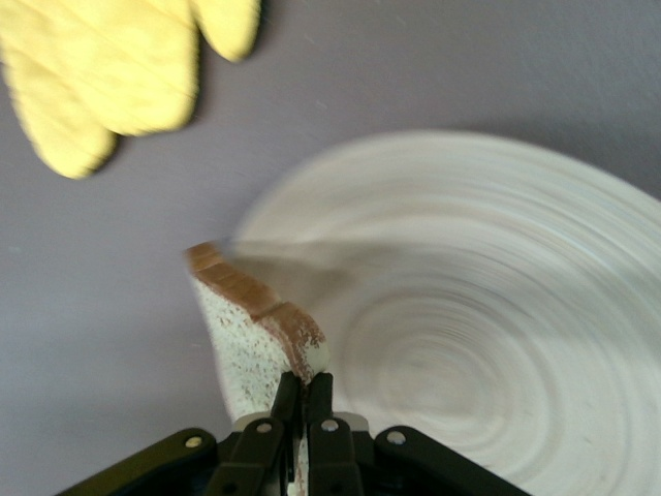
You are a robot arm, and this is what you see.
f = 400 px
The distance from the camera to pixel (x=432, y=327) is 24.6 centimetres.
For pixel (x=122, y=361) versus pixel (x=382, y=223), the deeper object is pixel (x=122, y=361).
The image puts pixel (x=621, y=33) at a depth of 17.5 centimetres.
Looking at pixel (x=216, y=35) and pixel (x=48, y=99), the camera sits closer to pixel (x=216, y=35).
